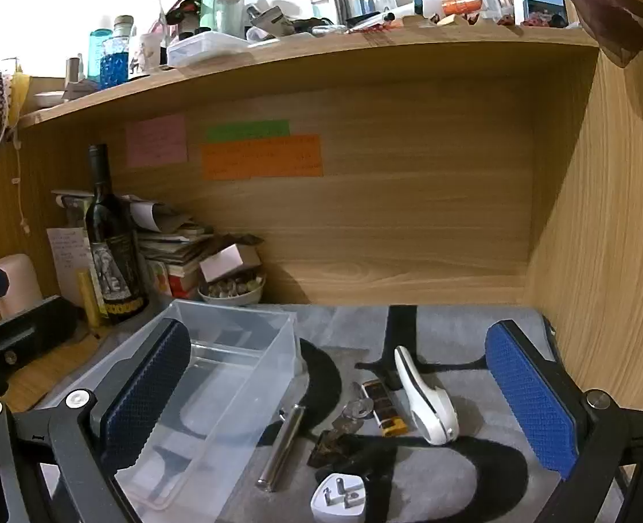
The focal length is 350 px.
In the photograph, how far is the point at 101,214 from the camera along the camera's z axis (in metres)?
0.428

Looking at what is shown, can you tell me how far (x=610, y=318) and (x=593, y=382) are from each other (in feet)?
0.226

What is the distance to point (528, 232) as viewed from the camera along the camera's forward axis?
1.541 feet

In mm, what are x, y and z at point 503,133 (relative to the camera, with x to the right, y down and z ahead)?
(261, -178, 433)

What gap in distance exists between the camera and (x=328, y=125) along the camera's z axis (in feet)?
1.623

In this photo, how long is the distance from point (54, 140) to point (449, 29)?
2.107 feet

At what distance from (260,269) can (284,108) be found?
0.262 meters

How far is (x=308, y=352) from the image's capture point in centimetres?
43.8

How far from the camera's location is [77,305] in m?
0.538

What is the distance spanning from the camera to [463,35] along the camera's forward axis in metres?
0.229

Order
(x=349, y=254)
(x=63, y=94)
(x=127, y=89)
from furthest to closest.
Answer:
1. (x=349, y=254)
2. (x=63, y=94)
3. (x=127, y=89)

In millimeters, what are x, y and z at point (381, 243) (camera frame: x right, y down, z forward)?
(91, -27, 537)

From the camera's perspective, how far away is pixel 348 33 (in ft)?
0.842

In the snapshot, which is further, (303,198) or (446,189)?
(303,198)

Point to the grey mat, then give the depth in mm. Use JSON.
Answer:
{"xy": [459, 504], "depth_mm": 208}

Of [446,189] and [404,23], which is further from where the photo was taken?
[446,189]

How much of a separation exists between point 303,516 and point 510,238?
0.459 m

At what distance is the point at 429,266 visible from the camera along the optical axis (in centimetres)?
53.0
